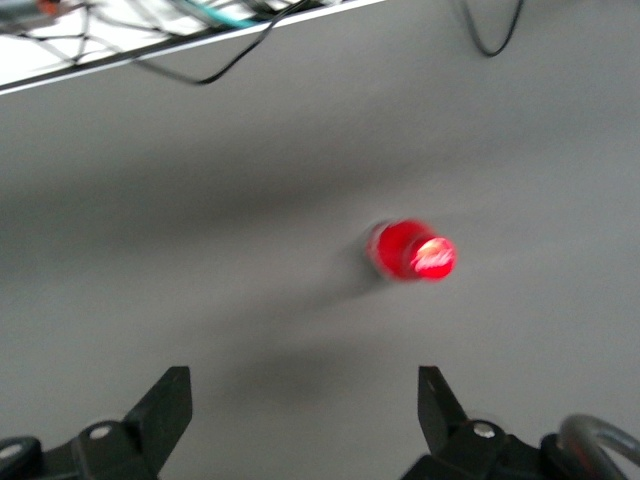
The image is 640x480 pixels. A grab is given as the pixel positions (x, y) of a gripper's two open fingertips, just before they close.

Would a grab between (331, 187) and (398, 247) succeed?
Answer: No

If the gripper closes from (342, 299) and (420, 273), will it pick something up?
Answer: No

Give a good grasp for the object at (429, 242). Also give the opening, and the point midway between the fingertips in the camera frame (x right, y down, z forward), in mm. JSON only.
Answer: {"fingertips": [[386, 275], [446, 228]], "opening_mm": 56, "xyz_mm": [67, 8, 281]}

